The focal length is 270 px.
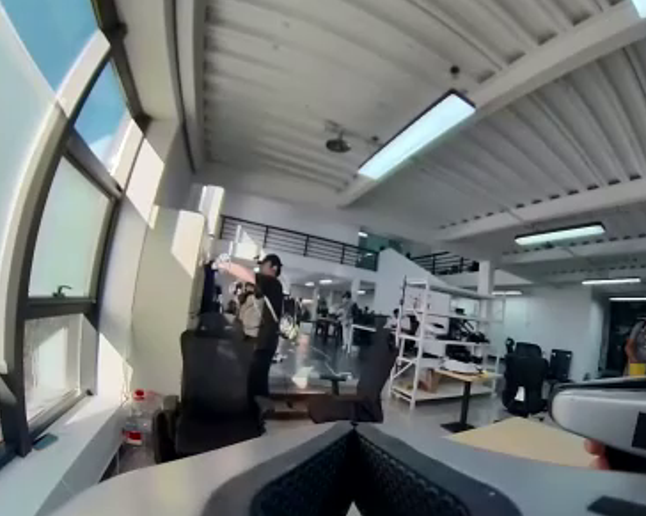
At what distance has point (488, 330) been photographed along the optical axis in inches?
160.78

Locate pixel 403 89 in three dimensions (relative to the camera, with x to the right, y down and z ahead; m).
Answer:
(0.554, -1.234, 1.763)

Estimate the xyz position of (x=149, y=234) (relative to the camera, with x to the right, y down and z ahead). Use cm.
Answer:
(-128.8, -19.7, 186.2)

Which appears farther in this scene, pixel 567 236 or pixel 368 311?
pixel 368 311

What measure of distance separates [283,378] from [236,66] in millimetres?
3416

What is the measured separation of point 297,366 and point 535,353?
3.328 m

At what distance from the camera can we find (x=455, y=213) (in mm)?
3560

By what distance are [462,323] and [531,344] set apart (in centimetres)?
171.5

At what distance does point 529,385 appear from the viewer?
7.266 feet

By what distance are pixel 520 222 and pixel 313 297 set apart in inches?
148.11

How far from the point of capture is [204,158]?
3.102 metres

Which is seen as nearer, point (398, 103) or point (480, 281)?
point (398, 103)

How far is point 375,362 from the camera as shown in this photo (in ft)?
6.530

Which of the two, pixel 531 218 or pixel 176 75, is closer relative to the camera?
pixel 176 75

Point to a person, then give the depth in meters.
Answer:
(270, 309), 2.299 meters

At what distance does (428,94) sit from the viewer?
68.86 inches

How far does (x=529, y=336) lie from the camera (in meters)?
4.286

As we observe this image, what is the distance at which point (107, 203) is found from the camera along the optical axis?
1681 millimetres
